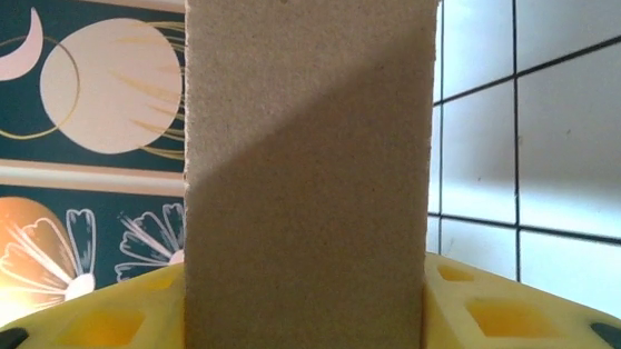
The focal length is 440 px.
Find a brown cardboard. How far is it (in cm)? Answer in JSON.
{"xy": [309, 69], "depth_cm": 7.1}
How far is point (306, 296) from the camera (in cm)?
7.6
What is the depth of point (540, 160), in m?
0.267
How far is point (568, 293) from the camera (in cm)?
23.6
